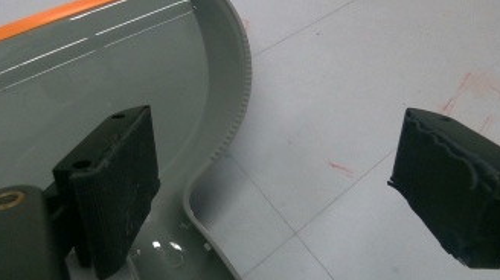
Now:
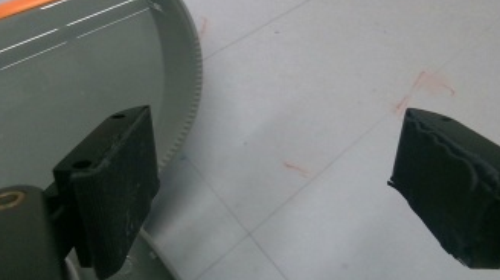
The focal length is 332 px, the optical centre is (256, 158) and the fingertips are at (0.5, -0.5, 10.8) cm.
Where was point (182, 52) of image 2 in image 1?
[226, 53]
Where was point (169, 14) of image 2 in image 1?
[213, 16]
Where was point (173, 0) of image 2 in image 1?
[218, 1]
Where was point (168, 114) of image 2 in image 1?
[213, 115]
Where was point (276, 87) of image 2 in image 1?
[319, 87]
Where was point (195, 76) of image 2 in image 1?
[244, 77]
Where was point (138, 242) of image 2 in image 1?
[188, 235]
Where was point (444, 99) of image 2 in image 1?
[492, 101]
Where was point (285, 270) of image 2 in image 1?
[333, 270]
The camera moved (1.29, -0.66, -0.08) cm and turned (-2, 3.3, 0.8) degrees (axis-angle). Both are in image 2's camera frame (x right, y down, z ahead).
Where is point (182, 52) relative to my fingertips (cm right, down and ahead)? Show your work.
Match in image 1: (226, 53)
Lens distortion: small
With the camera's turn undone = (226, 53) rotated by (2, -3.3, -0.8) degrees = (205, 40)
Disparity in x = 205 - 182 = 23 px
Pixels from centre = 205 - 256 = -51 px
Depth = (focal length · move right - pixels from centre · move ahead) / disparity = (332 · 1.29 - (-51) · (-0.08)) / 23 = (428.28 - 4.08) / 23 = 424.2 / 23 = 18.4 cm
Right of the camera = (x - centre x) · depth / focal length = (182 - 256) · 18.4 / 332 = -4.1 cm
Down from the camera = (y - centre y) · depth / focal length = (52 - 158) · 18.4 / 332 = -5.9 cm
Offset = (right, down, depth) - fingertips = (-4.1, -5.9, 18.4) - (0.5, -0.5, 10.8) = (-4.6, -5.4, 7.6) cm
If I closed now, would that point be between the fingertips? no
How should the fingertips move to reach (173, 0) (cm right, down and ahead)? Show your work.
Match in image 1: (218, 1)
Lens distortion: small
With the camera's turn undone = (218, 1) rotated by (2, -3.3, -0.8) degrees = (195, -14)
Disparity in x = 195 - 173 = 22 px
Pixels from centre = 195 - 256 = -61 px
Depth = (focal length · move right - pixels from centre · move ahead) / disparity = (332 · 1.29 - (-61) · (-0.08)) / 22 = (428.28 - 4.88) / 22 = 423.4 / 22 = 19.2 cm
Right of the camera = (x - centre x) · depth / focal length = (173 - 256) · 19.2 / 332 = -4.8 cm
Down from the camera = (y - centre y) · depth / focal length = (0 - 158) · 19.2 / 332 = -9.1 cm
Offset = (right, down, depth) - fingertips = (-4.8, -9.1, 19.2) - (0.5, -0.5, 10.8) = (-5.3, -8.6, 8.4) cm
If I closed now, would that point be between the fingertips? no
